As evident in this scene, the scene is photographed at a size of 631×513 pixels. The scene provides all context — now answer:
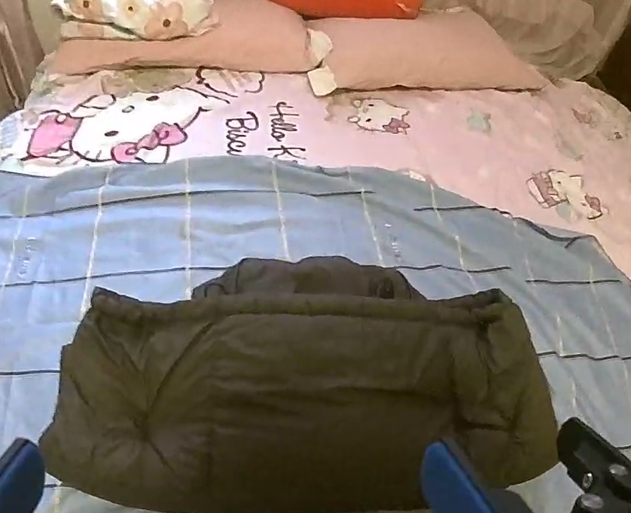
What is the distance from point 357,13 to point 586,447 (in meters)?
1.265

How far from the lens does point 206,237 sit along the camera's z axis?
0.700 meters

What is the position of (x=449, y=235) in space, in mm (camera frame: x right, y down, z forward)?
(232, -40, 779)

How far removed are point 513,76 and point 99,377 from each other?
1.265 metres

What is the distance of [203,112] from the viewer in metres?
0.917

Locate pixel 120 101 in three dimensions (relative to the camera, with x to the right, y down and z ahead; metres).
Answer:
(-0.416, -0.357, 0.922)

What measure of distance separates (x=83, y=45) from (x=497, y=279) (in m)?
1.040

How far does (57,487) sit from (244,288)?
33.2 centimetres

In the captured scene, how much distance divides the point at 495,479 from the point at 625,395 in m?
0.370

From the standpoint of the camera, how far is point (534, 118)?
1.106 metres

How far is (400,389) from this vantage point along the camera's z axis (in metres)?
0.474

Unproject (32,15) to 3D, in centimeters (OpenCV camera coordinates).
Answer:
(-83.9, -80.7, 112.4)

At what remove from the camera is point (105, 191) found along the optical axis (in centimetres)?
73.6

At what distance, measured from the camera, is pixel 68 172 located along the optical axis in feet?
2.468

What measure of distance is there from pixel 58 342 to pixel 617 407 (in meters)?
0.876

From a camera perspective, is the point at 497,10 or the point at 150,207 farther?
the point at 497,10

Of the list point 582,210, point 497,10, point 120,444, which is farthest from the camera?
point 497,10

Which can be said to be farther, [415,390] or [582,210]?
[582,210]

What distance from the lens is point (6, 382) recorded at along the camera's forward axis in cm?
50.3

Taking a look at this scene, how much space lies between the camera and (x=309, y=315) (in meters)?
0.490

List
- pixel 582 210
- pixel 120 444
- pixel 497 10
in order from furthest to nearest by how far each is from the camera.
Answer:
1. pixel 497 10
2. pixel 582 210
3. pixel 120 444

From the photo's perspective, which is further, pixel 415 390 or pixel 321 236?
pixel 321 236

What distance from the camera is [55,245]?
2.154ft
